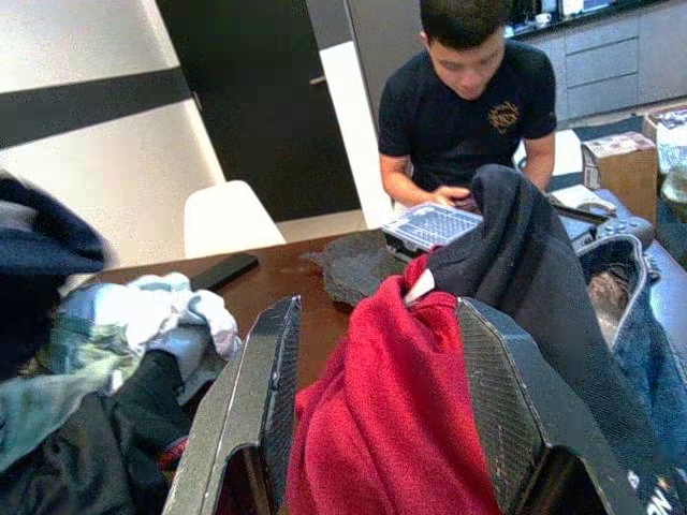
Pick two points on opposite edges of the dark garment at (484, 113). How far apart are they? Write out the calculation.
Physical size ≈ 41.8 cm
Edge pixels: (379, 127), (554, 105)
Size in the image = √((554 - 379)² + (127 - 105)²) = 176 px
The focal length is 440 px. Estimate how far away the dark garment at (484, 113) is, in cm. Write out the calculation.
Depth = focal length × physical size / size in the image = 440 × 41.8 / 176 = 104.5 cm
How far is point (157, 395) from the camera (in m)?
0.38
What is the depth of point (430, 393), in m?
0.16
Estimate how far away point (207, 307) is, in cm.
47.7
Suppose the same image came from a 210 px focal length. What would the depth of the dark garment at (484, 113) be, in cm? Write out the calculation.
Depth = focal length × physical size / size in the image = 210 × 41.8 / 176 = 49.9 cm
